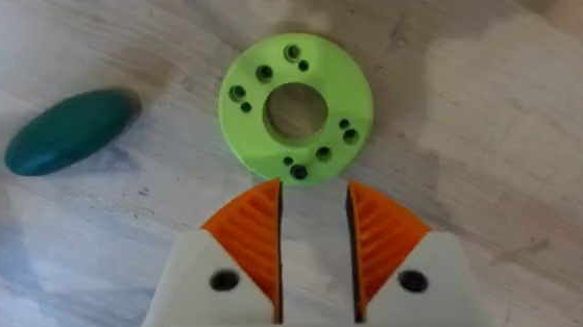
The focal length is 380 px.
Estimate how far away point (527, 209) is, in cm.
25.9
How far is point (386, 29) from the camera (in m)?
0.216
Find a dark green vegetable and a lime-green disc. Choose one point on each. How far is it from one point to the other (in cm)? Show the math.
Dark green vegetable: at (72, 131), depth ≈ 21.6 cm
Lime-green disc: at (295, 107), depth ≈ 23.2 cm
Gap across the image ≈ 12.7 cm
Depth gap = 23.2 − 21.6 = 1.6 cm
Total distance = √(gap across the image² + depth gap²) = √(12.7² + 1.6²) = 12.8 cm
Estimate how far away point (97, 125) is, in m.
0.218
